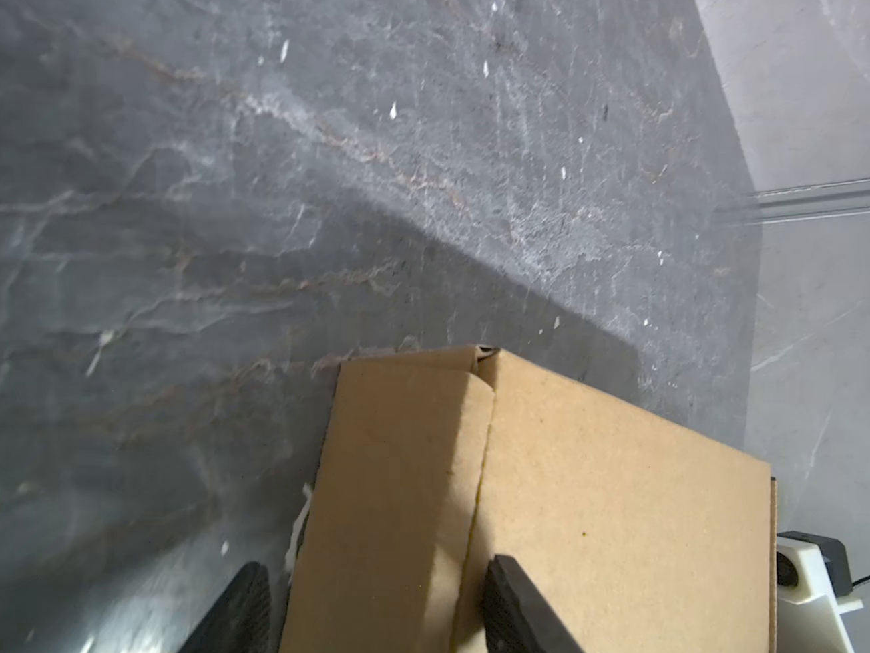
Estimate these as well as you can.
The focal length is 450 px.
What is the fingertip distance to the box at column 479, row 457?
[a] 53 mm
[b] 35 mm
b

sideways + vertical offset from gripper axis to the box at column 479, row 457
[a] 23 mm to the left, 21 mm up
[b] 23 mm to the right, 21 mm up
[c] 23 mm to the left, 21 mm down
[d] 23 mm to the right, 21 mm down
b

